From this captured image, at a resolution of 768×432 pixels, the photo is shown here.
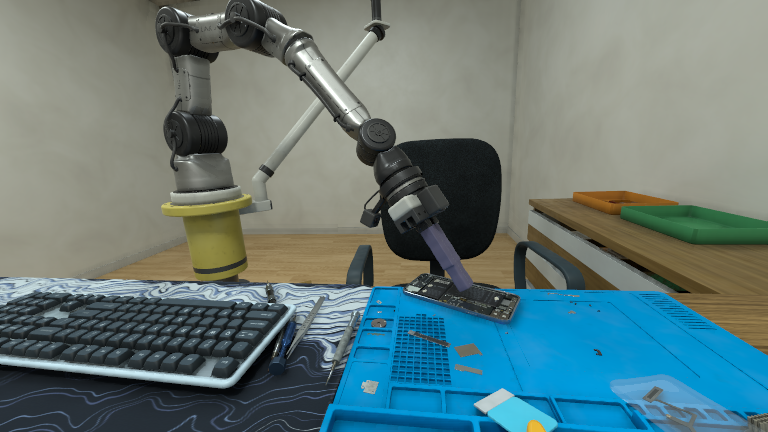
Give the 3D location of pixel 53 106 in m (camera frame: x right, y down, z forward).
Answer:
(-2.561, -0.848, 2.194)

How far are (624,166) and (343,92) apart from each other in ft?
4.804

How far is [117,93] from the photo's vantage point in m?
2.655

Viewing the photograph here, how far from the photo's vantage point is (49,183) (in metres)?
2.165

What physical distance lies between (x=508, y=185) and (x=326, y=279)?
212.7cm

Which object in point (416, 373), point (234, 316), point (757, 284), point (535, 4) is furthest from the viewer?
point (535, 4)

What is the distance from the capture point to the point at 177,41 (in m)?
0.514

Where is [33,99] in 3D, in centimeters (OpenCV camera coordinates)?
(-257.7, -85.7, 208.2)

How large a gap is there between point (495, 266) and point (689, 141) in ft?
4.884

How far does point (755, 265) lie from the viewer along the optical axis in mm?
546

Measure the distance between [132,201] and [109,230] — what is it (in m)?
0.344

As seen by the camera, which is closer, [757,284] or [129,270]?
[757,284]

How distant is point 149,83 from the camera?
2968 mm

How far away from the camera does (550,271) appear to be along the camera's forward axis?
1.078 meters

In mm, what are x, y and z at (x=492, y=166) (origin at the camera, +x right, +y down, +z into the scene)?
(377, -172, 985)

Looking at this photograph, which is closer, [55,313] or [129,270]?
[55,313]

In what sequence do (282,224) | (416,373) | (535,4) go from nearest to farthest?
(416,373) → (535,4) → (282,224)

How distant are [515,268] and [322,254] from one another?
6.767 ft

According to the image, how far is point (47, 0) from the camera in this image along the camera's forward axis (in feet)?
7.111

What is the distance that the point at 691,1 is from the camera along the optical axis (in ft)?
3.185

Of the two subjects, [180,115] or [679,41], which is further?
[679,41]

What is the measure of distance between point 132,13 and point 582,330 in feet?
13.956

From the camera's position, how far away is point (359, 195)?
327.9 centimetres
